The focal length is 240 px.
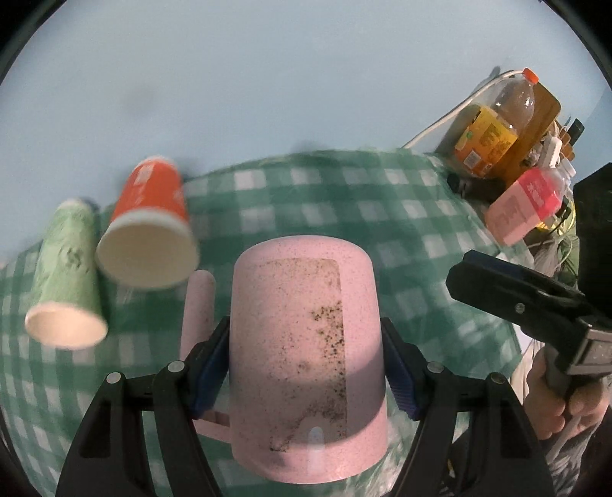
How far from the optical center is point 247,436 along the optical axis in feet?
0.221

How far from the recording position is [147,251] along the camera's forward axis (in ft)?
0.483

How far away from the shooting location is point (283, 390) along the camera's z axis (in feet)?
0.232

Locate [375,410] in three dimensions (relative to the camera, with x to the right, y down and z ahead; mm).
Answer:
(27, 58, 72)

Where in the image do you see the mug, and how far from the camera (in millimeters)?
[302, 344], 76 millimeters

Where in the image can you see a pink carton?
(524, 207)

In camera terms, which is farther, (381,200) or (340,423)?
(381,200)

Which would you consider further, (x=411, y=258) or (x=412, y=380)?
(x=411, y=258)

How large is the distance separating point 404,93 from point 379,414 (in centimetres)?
33.8

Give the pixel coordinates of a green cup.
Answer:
(65, 275)

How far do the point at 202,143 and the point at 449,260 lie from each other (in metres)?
0.325

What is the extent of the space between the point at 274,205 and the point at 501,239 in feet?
1.174

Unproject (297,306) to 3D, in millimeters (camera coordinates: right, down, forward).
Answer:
(-3, 17, 81)

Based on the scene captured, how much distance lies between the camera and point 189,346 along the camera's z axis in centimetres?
11.2

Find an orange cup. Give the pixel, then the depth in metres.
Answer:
(151,226), 0.131 metres

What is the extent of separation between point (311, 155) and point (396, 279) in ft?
0.628

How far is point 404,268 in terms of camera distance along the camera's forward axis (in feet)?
0.797

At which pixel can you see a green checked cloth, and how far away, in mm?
(383, 214), 272 mm

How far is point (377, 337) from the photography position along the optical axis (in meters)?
0.089

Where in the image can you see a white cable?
(446,116)

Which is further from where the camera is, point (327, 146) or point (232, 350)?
point (327, 146)

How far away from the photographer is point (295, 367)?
73 mm

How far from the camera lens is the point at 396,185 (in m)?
0.302
